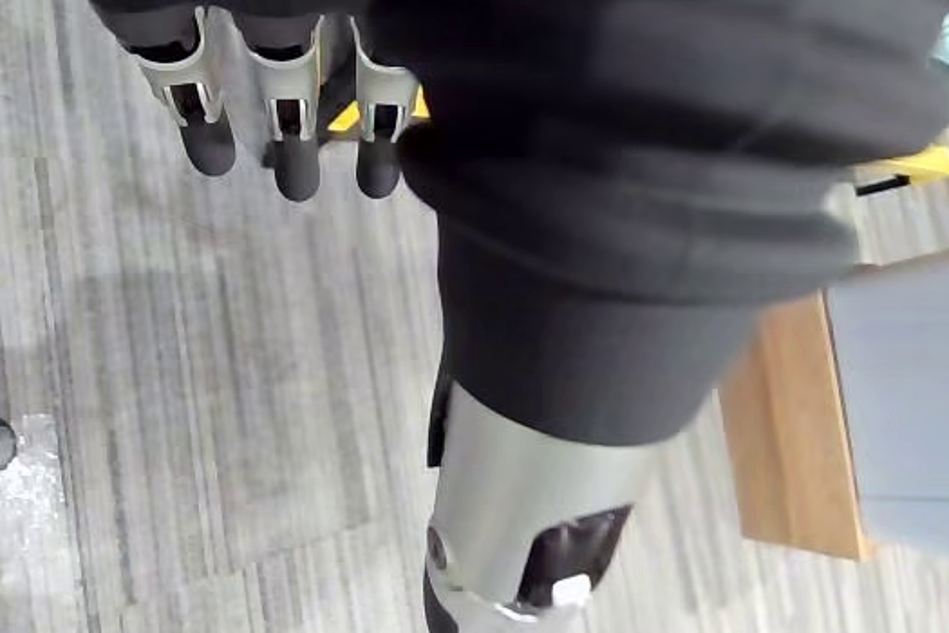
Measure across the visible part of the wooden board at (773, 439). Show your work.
Real size ≈ 24.1 cm
Endpoints: (728, 448), (845, 426)
Size in the image = √((845 - 728)² + (448 - 426)²) = 119 px
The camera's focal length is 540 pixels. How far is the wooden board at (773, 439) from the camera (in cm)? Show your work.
Depth = focal length · real size / size in the image = 540 · 24.1 / 119 = 109.4 cm
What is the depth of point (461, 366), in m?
0.076
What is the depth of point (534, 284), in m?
0.061
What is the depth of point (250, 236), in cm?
64.7
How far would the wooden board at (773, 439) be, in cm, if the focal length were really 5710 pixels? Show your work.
Depth = focal length · real size / size in the image = 5710 · 24.1 / 119 = 1156.4 cm
